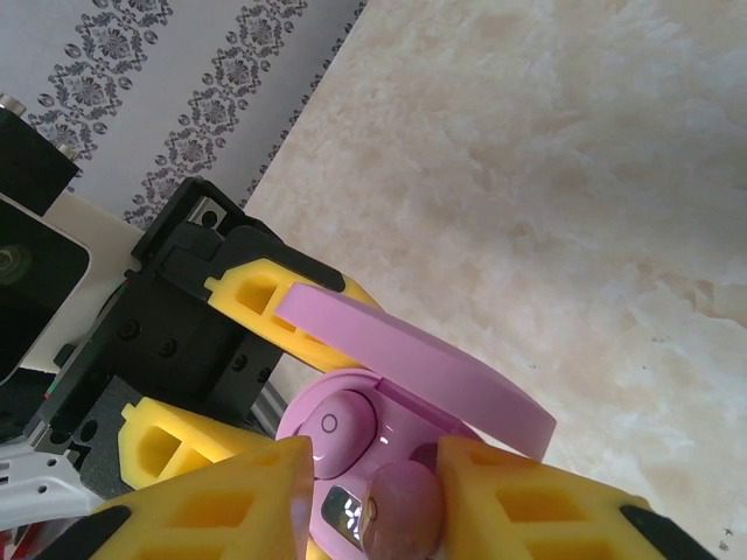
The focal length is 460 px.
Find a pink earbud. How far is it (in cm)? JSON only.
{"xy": [403, 504], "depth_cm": 8.1}
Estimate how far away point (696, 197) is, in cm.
30.6
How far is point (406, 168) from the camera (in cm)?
46.8
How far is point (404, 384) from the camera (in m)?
0.09
